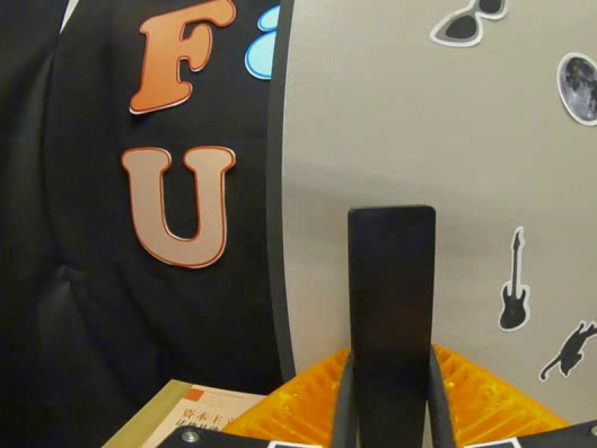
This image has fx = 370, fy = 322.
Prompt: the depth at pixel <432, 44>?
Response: about 156 millimetres

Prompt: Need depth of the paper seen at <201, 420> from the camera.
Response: about 521 millimetres

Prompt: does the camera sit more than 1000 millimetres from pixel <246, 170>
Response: no

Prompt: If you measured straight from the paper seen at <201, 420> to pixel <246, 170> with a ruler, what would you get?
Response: about 552 millimetres

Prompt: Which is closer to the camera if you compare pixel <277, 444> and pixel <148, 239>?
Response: pixel <277, 444>

